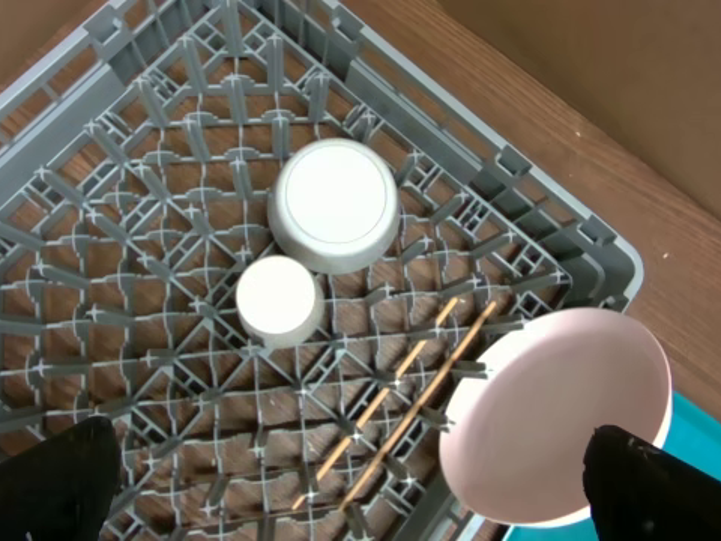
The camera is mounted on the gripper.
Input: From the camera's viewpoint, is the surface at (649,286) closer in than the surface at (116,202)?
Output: No
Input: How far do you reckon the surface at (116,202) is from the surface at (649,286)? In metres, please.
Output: About 0.556 meters
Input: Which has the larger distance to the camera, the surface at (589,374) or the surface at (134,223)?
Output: The surface at (134,223)
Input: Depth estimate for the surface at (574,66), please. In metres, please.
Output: About 0.512 meters
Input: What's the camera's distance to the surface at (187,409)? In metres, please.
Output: About 0.430 meters
